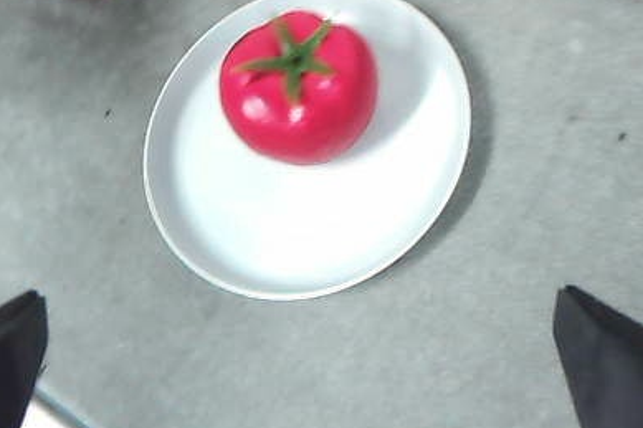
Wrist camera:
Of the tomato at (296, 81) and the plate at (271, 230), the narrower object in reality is the tomato.
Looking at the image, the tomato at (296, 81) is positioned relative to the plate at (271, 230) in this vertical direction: up.
